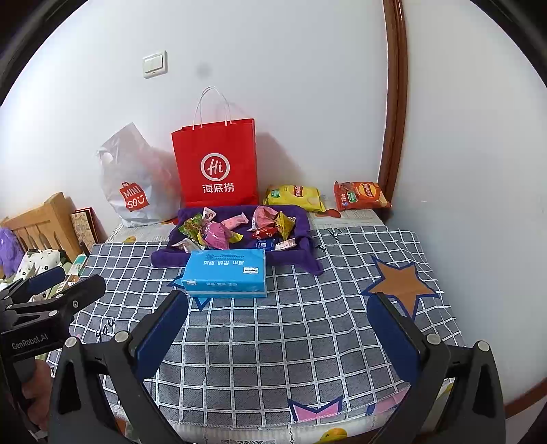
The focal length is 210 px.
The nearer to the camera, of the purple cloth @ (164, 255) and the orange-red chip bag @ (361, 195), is the purple cloth.
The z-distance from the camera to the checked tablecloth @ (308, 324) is 34 cm.
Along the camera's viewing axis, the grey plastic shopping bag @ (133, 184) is 50 cm out.
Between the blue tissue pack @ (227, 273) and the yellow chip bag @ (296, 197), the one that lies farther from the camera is the yellow chip bag.
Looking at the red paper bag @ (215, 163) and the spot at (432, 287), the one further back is the red paper bag @ (215, 163).
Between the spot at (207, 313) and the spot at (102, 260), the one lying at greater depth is the spot at (102, 260).
